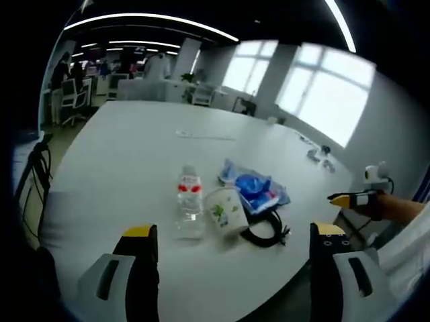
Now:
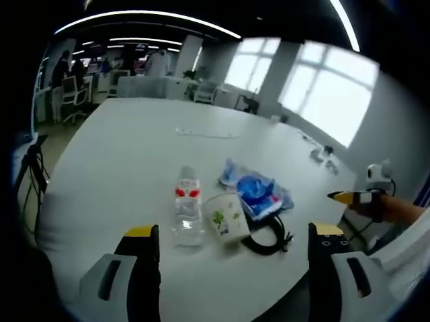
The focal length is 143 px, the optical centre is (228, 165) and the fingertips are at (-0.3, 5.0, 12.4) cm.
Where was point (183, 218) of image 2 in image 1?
[186, 210]
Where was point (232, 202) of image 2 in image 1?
[231, 196]
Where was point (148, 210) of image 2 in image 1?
[149, 208]
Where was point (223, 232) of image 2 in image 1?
[223, 224]
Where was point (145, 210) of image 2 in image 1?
[146, 207]
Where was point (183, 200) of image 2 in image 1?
[185, 195]
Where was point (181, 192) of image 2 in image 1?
[184, 188]
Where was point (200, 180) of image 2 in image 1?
[200, 177]
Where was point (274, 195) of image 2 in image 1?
[271, 192]
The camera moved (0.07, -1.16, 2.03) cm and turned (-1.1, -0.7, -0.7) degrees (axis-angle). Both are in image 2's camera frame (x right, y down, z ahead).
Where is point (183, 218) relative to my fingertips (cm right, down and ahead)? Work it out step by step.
Match in image 1: (186, 210)
Lens distortion: small
With the camera's turn undone = (186, 210) rotated by (1.1, 0.7, 0.7) degrees = (188, 206)
Parallax in y = 206 - 218 = -12 px
Pixels from centre = 206 - 165 = 41 px
Depth = (focal length × move down - pixels from centre × move ahead) / parallax = (143 × (-1.16) - 41 × 2.03) / (-12) = (-165.88 - 83.23) / (-12) = -249.11 / (-12) = 20.8 cm
Right of the camera ≈ -7.2 cm
Down from the camera ≈ 8.4 cm
Offset = (right, down, depth) - fingertips = (-7.2, 8.4, 20.8) - (-0.3, 5.0, 12.4) = (-6.9, 3.4, 8.4) cm
Is that point where the fingertips would close? no
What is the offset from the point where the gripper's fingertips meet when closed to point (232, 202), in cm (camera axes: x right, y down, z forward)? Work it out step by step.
Match in image 1: (231, 196)
Lens distortion: small
With the camera's turn undone = (231, 196) rotated by (1.1, 0.7, 0.7) degrees = (232, 193)
Parallax in y = 193 - 202 = -9 px, too small to triangulate
Depth ≈ 24.3 cm
Right of the camera = (x - centre x) × depth / focal length = (232 - 228) × 24.3 / 143 = 0.7 cm
Down from the camera = (y - centre y) × depth / focal length = (202 - 165) × 24.3 / 143 = 6.3 cm
Offset = (right, down, depth) - fingertips = (0.7, 6.3, 24.3) - (-0.3, 5.0, 12.4) = (1.0, 1.3, 11.9) cm
Is that point where the fingertips would close? no
